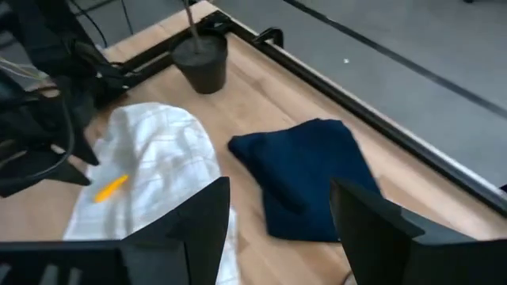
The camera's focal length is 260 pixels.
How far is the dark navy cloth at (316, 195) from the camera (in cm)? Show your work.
Actual size ≈ 21.8 cm
Edge pixels: (286, 130), (337, 239)
Size in pixels = √((337 - 286)² + (239 - 130)²) = 120 px
Depth = focal length · actual size / size in pixels = 260 · 21.8 / 120 = 47.2 cm
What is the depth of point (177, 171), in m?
0.447
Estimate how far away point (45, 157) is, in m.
0.323
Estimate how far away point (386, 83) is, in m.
1.738
